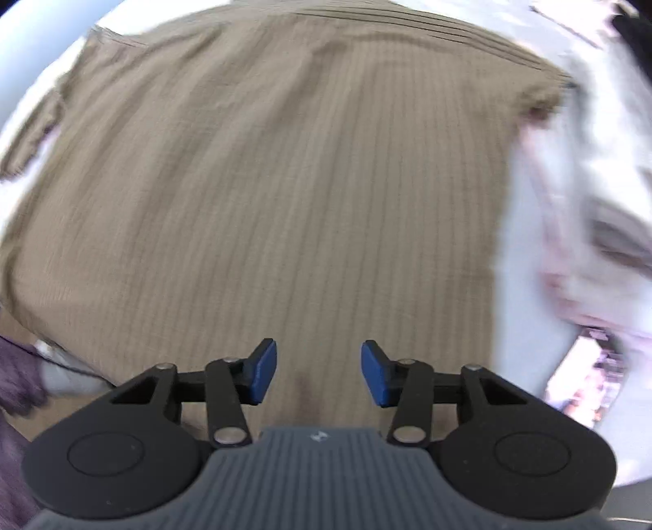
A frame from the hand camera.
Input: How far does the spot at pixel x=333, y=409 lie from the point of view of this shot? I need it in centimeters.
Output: 18.3
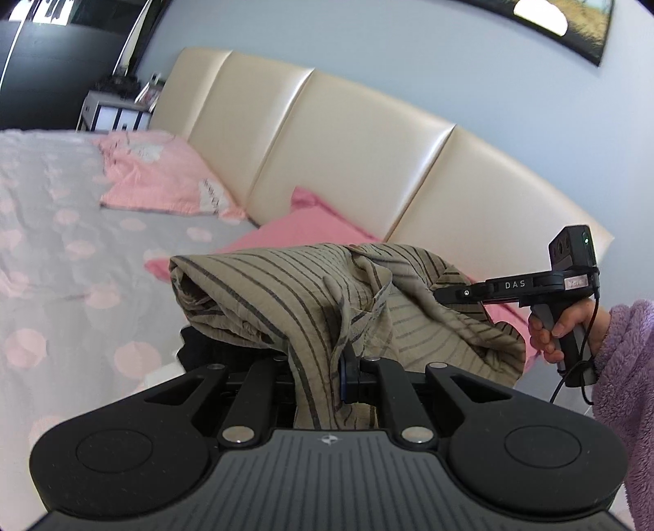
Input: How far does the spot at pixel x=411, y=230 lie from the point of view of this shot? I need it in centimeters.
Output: 69.1
